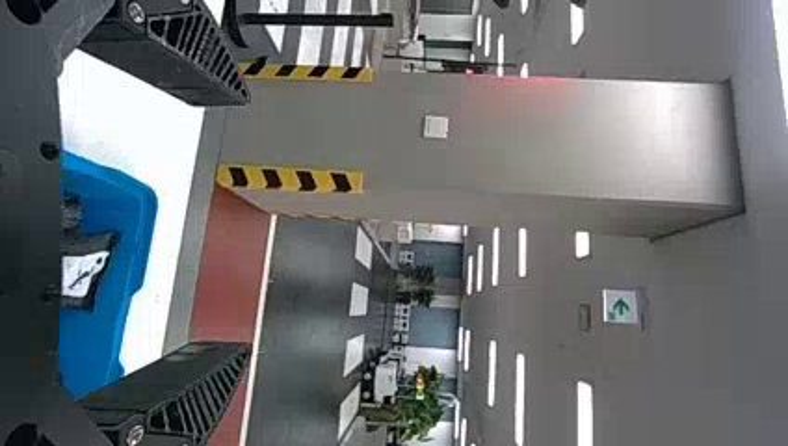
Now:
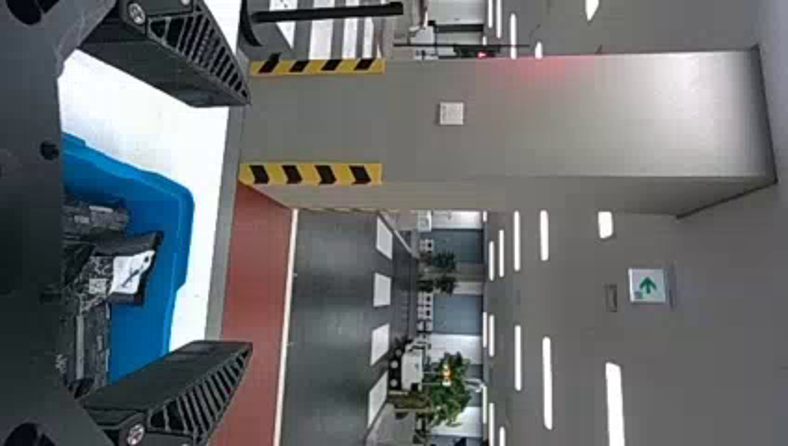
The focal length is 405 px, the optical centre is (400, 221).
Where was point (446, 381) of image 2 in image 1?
[420, 395]
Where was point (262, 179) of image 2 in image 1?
[241, 182]
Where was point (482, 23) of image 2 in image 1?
[471, 40]
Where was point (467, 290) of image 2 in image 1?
[444, 304]
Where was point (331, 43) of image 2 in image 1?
[320, 50]
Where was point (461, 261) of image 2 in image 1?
[440, 274]
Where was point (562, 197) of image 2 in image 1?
[542, 215]
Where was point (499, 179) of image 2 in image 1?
[480, 194]
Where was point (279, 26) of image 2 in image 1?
[268, 30]
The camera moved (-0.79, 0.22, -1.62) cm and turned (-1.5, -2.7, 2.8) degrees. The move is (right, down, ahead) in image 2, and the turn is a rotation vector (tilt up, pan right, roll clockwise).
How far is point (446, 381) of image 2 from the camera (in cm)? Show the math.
Same point in image 1: (420, 395)
Lens distortion: small
Without the rotation = (420, 395) rotated by (1.5, 2.7, -2.8) degrees = (447, 382)
Shift in x = 447 - 446 = 1 px, too small to triangulate
Depth ~ 867.5 cm
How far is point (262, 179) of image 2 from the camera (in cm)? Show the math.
Same point in image 1: (241, 182)
Lens distortion: small
Without the rotation = (241, 182) rotated by (1.5, 2.7, -2.8) degrees = (260, 179)
Shift in x = 260 - 262 = -2 px, too small to triangulate
Depth ~ 222.2 cm
